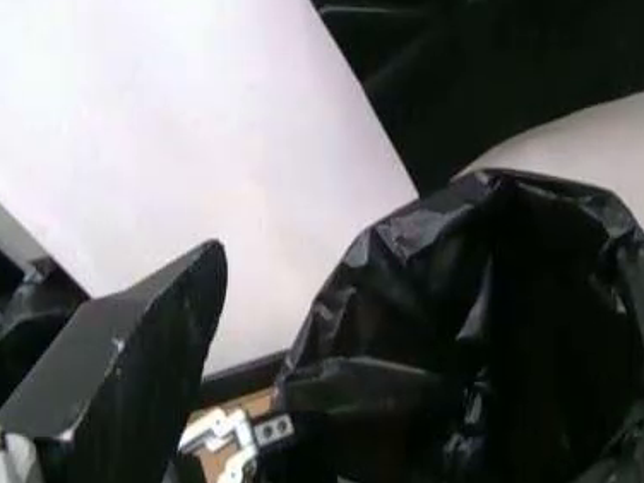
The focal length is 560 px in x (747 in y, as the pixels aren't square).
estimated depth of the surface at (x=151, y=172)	729 millimeters
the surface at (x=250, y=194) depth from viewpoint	698 millimeters
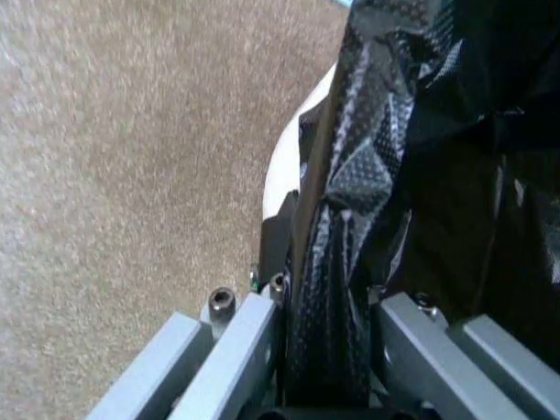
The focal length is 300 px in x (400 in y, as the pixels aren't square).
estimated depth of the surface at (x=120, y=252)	275 millimeters
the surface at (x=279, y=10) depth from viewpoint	349 millimeters
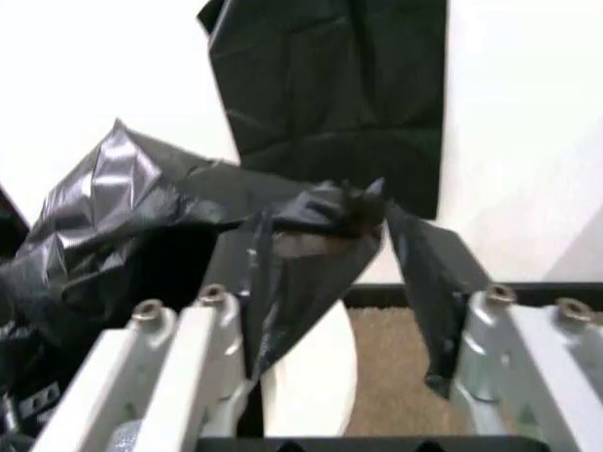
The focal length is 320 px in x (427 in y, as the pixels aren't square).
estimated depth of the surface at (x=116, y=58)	493 millimeters
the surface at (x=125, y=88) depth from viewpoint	517 millimeters
